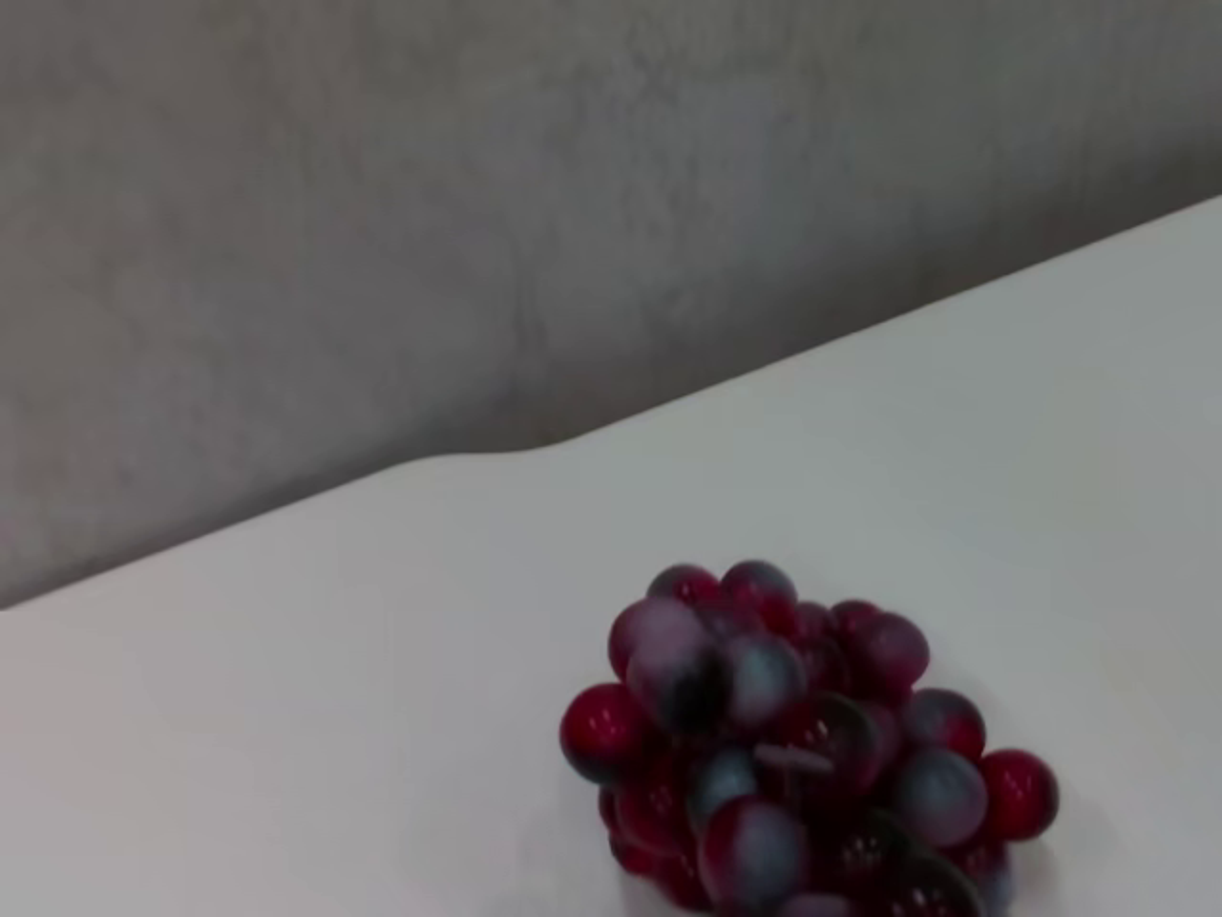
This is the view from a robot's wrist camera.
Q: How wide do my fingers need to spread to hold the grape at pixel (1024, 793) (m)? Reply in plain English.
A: A gripper closing on the grape at pixel (1024, 793) needs an opening of about 0.014 meters.
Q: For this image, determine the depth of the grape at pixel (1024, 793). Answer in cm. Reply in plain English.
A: The distance from the camera to the grape at pixel (1024, 793) is 23.2 centimeters.
